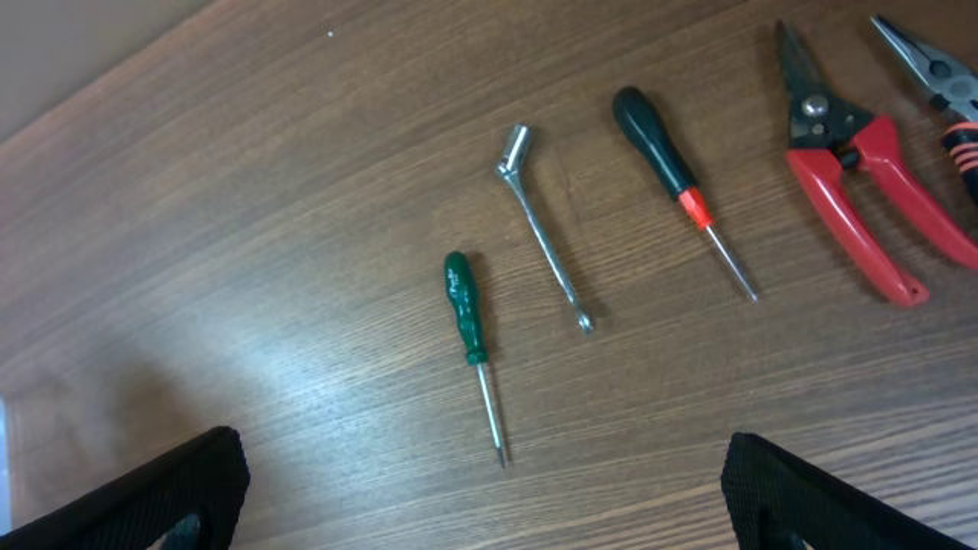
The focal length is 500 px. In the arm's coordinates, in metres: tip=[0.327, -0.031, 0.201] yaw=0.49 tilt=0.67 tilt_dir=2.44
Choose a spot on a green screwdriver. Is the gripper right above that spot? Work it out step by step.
Green screwdriver: at (465, 304)
Spot straight below the gripper: (586, 394)
Error right in the image ≈ -0.072 m
Error up in the image ≈ 0.054 m
Image right, in the arm's axes = (cos(yaw), sin(yaw)) = (cos(0.49), sin(0.49)) = (0.882, 0.471)
Image up, in the arm's axes = (-sin(yaw), cos(yaw)) = (-0.471, 0.882)
Move = error right × image right + error up × image up = -0.072 × (0.882, 0.471) + 0.054 × (-0.471, 0.882) = (-0.089, 0.014) m
Target = tip + move = (0.327, -0.031) + (-0.089, 0.014) = (0.238, -0.017) m
Distance to move = √((-0.089)² + 0.014²) = 0.090 m
Lined up (within 0.02 m)? 0.090 ≥ 0.02, so no
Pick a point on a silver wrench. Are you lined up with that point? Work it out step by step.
Silver wrench: at (544, 245)
Spot straight below the gripper: (586, 394)
Error right in the image ≈ -0.023 m
Error up in the image ≈ 0.091 m
Image right, in the arm's axes = (cos(yaw), sin(yaw)) = (cos(0.49), sin(0.49)) = (0.882, 0.471)
Image up, in the arm's axes = (-sin(yaw), cos(yaw)) = (-0.471, 0.882)
Move = error right × image right + error up × image up = -0.023 × (0.882, 0.471) + 0.091 × (-0.471, 0.882) = (-0.063, 0.069) m
Target = tip + move = (0.327, -0.031) + (-0.063, 0.069) = (0.264, 0.038) m
Distance to move = √((-0.063)² + 0.069²) = 0.093 m
Lined up (within 0.02 m)? 0.093 ≥ 0.02, so no
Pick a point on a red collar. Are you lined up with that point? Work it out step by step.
Red collar: at (696, 207)
Spot straight below the gripper: (586, 394)
Error right in the image ≈ 0.067 m
Error up in the image ≈ 0.106 m
Image right, in the arm's axes = (cos(yaw), sin(yaw)) = (cos(0.49), sin(0.49)) = (0.882, 0.471)
Image up, in the arm's axes = (-sin(yaw), cos(yaw)) = (-0.471, 0.882)
Move = error right × image right + error up × image up = 0.067 × (0.882, 0.471) + 0.106 × (-0.471, 0.882) = (0.009, 0.125) m
Target = tip + move = (0.327, -0.031) + (0.009, 0.125) = (0.336, 0.094) m
Distance to move = √(0.009² + 0.125²) = 0.125 m
Lined up (within 0.02 m)? 0.125 ≥ 0.02, so no
